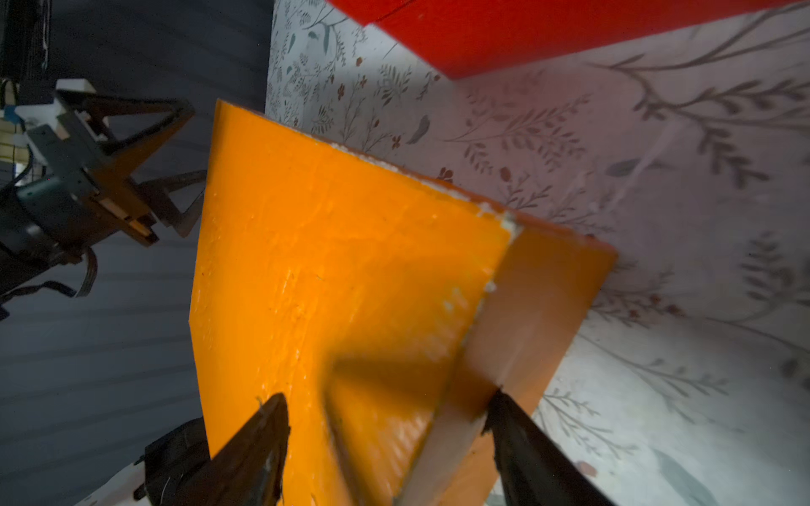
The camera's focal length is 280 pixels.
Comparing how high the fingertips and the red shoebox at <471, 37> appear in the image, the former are lower.
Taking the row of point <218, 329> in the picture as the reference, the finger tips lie below it.
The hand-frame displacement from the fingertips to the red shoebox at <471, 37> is 4.3 centimeters right, 11.5 centimeters up and 12.9 centimeters forward.
